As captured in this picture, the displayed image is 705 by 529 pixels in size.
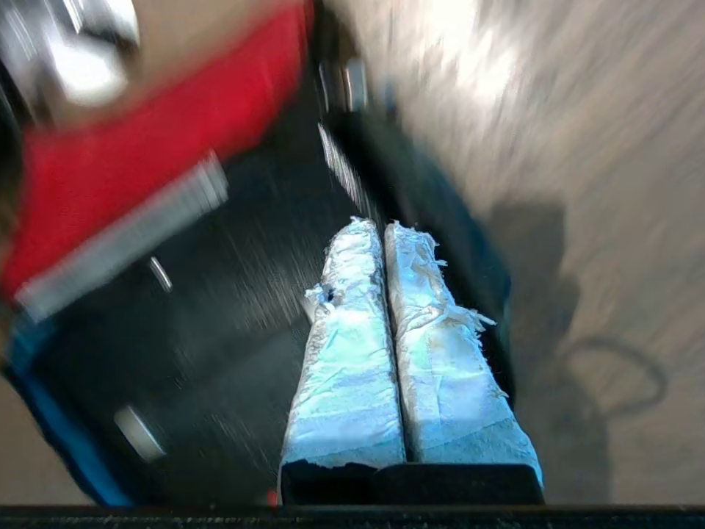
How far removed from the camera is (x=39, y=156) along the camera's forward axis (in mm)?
407

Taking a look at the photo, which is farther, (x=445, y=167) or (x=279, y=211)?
(x=445, y=167)

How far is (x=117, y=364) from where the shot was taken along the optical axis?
30.1cm

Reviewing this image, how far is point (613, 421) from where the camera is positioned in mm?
379

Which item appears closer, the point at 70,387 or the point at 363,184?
the point at 363,184

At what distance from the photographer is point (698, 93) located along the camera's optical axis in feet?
1.02

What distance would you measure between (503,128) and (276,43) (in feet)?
0.57

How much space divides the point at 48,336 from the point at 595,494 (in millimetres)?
441

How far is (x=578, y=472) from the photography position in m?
0.40

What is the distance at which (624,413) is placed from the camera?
1.231 ft

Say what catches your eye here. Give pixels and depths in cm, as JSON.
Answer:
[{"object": "case", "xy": [221, 309], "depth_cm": 27.3}]

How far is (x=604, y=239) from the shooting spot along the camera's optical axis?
0.35 meters

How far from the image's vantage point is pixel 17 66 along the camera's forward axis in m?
0.41

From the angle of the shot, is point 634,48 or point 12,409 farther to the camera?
point 12,409

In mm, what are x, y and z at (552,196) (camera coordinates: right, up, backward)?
(145, 49, -347)

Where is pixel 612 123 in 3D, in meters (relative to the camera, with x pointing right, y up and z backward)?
(0.177, 0.096, -0.327)

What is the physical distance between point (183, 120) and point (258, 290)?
11.6 centimetres

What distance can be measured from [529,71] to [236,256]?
23.8 cm
